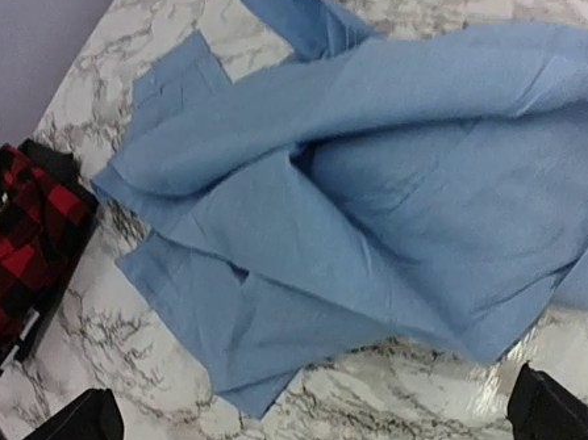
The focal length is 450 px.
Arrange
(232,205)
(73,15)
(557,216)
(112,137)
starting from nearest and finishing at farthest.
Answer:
(557,216) → (232,205) → (112,137) → (73,15)

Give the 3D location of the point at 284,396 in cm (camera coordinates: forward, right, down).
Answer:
(30.0, -0.7, 12.3)

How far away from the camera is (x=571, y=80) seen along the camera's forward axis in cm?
19.5

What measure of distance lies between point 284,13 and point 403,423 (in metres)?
0.310

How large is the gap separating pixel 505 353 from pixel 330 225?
0.458 ft

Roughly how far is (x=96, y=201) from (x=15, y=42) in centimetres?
37.4

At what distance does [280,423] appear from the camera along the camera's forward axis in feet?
0.967

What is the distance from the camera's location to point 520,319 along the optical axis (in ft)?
0.720

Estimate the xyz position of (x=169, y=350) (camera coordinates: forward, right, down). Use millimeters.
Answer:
(359, -104, 109)

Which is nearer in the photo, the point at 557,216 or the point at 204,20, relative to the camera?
the point at 557,216

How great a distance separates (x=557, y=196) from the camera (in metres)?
0.227

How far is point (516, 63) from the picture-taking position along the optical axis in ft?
0.687

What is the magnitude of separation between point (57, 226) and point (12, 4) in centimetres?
41.6

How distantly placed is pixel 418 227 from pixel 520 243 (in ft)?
0.192

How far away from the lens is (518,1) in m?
0.315

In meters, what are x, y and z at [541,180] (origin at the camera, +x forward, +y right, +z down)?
(0.228, 0.139, -0.021)

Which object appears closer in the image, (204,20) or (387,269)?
(387,269)

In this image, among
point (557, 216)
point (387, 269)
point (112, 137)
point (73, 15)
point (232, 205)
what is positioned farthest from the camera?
point (73, 15)

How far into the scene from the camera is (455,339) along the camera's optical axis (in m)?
0.193

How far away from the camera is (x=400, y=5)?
36.9 centimetres

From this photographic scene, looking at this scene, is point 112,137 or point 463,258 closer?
point 463,258

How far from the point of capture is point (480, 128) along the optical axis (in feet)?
0.780

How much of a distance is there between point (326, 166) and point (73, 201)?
30.2 centimetres
